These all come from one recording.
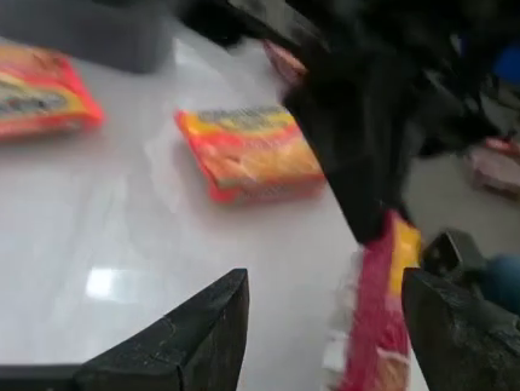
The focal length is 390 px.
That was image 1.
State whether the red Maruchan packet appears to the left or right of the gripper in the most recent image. left
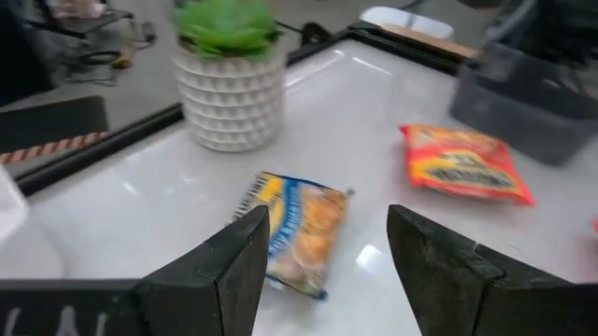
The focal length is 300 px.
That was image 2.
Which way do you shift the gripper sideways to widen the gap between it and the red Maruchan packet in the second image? left
